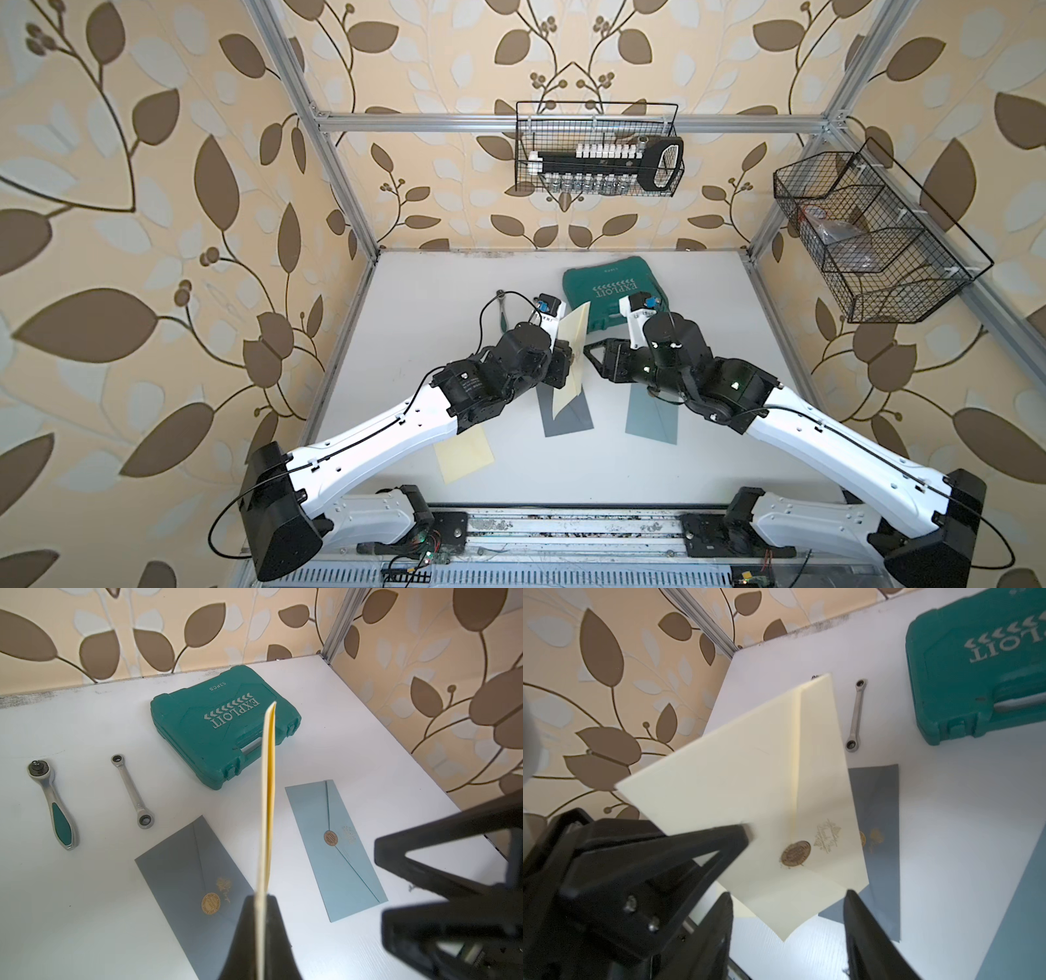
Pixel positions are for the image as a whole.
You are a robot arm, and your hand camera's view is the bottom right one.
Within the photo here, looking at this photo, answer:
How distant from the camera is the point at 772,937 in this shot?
14.33 inches

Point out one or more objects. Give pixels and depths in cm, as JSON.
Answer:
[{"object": "gold seal", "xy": [795, 854], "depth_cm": 17.9}]

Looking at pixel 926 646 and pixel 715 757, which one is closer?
pixel 715 757

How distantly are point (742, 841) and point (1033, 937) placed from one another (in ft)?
0.97

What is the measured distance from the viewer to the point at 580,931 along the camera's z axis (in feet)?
0.36

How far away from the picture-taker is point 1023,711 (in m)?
0.25

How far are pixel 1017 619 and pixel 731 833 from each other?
393 mm

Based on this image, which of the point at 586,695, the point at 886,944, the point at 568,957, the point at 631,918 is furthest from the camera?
the point at 586,695

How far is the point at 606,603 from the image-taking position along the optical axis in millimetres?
521

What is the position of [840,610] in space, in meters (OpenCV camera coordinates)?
(0.133, -0.385, 0.515)

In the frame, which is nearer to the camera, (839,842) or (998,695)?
(839,842)

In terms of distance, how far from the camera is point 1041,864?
22.4 centimetres

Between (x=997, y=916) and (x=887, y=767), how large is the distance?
7.79 inches

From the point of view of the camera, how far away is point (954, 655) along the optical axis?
283 mm

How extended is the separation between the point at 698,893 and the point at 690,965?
0.08 m

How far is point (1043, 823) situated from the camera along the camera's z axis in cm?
23.1

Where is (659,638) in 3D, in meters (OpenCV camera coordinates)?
(-0.356, -0.386, 0.618)

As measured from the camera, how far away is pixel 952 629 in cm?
29.4
